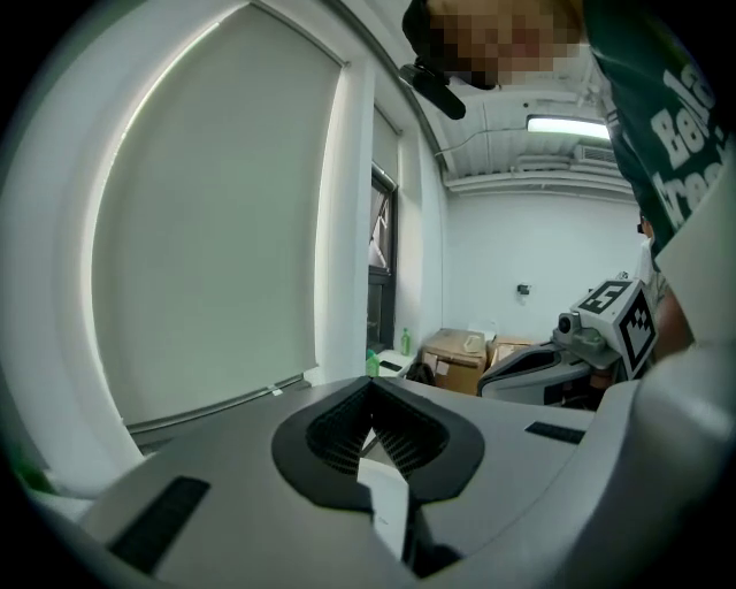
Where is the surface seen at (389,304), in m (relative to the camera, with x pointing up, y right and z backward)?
(-0.084, 0.161, -1.417)

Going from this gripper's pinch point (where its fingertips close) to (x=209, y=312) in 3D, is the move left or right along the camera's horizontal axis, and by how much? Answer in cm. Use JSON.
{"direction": "left", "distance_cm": 46.8}

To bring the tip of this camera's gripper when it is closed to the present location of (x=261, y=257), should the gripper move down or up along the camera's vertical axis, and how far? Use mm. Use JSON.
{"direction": "up", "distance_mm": 177}

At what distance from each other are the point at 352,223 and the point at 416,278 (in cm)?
80.6

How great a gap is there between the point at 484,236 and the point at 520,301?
0.994 m

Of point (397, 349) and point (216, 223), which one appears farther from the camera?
point (397, 349)

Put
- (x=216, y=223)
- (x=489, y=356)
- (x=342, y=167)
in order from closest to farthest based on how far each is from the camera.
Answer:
(x=216, y=223) < (x=342, y=167) < (x=489, y=356)

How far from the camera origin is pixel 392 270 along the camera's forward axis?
1.376 meters

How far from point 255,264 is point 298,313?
25.3 cm

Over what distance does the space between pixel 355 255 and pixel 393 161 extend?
45.79 inches

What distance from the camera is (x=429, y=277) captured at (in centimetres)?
144.2

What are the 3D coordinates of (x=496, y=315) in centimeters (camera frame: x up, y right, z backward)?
(-29.1, 168.8, -201.8)

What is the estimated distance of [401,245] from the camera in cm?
134.3

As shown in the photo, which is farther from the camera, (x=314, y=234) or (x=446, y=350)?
(x=446, y=350)

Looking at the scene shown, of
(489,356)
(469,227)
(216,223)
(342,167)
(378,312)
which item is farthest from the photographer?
(469,227)

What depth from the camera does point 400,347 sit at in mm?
1373

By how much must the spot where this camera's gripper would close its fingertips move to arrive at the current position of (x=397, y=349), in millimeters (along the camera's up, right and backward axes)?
(-408, 223, -1296)

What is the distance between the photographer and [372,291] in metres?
1.470

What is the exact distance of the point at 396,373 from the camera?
104.8 centimetres

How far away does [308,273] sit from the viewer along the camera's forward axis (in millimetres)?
692

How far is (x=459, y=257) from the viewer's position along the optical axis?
88.11 inches

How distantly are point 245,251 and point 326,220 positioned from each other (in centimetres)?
33.9

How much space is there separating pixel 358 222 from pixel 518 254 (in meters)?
2.325

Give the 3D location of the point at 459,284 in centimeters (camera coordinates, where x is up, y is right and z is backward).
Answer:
(13.0, 124.4, -225.5)

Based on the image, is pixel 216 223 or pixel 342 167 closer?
pixel 216 223

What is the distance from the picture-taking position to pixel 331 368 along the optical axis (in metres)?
0.716

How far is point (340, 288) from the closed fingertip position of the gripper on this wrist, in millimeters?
573
